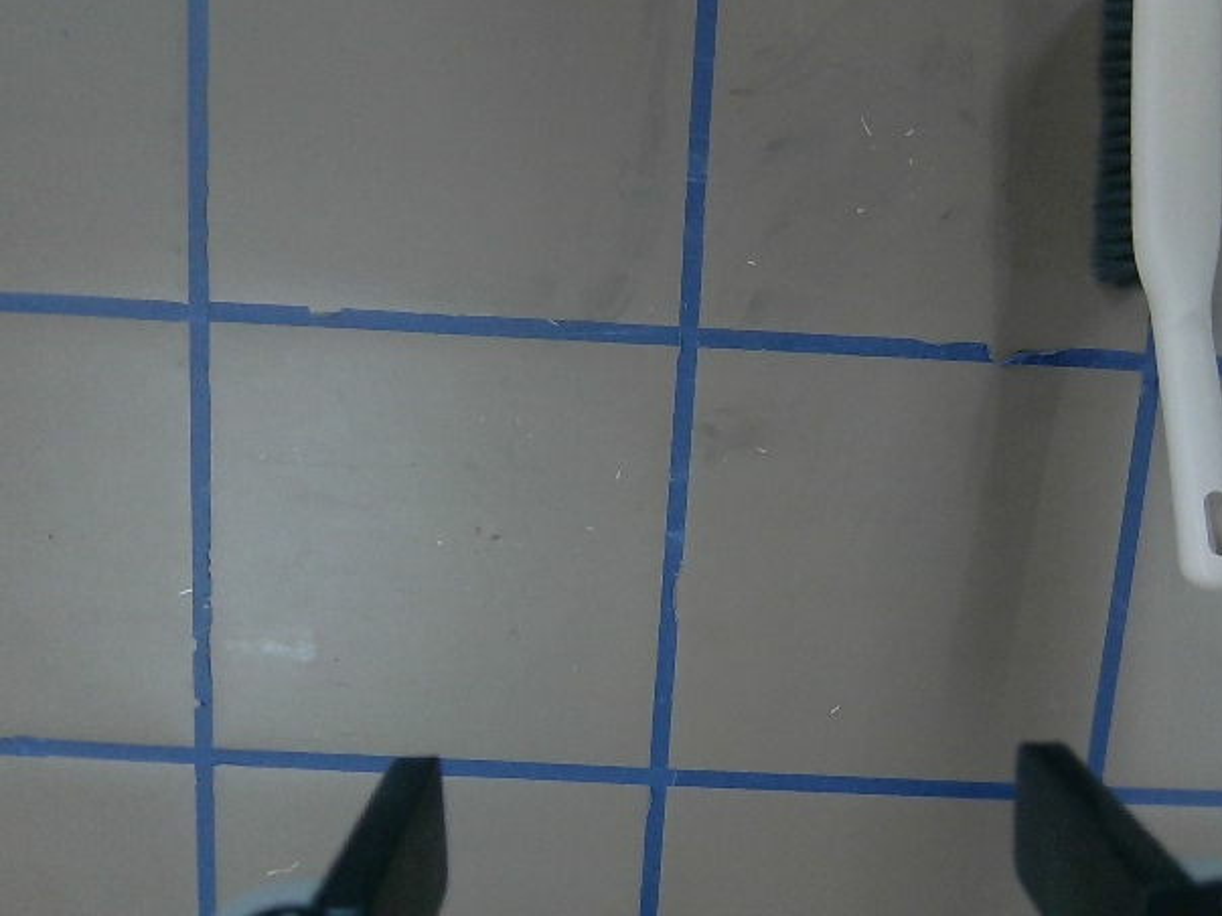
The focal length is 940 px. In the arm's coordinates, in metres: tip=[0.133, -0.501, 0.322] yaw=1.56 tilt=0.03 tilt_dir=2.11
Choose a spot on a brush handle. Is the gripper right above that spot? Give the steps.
Brush handle: at (1204, 501)
Going straight down, the gripper lands at: (668, 488)
Offset right in the picture ≈ 0.229 m
Offset up in the picture ≈ 0.000 m
Picture right, in the arm's axes = (cos(yaw), sin(yaw)) = (cos(1.56), sin(1.56)) = (0.011, 1.000)
Picture up, in the arm's axes = (-sin(yaw), cos(yaw)) = (-1.000, 0.011)
Move = offset right * picture right + offset up * picture up = 0.229 * (0.011, 1.000) + 0.000 * (-1.000, 0.011) = (0.003, 0.229) m
Target = tip + move = (0.133, -0.501) + (0.003, 0.229) = (0.136, -0.272) m
Distance to move = sqrt(0.003^2 + 0.229^2) = 0.229 m
Lined up (within 0.02 m)? 0.229 >= 0.02, so no
